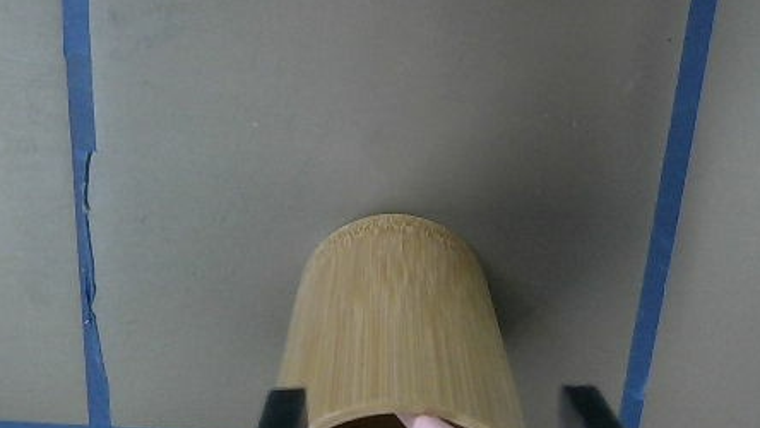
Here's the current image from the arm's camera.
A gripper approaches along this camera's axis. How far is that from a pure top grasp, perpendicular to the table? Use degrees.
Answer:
Approximately 23°
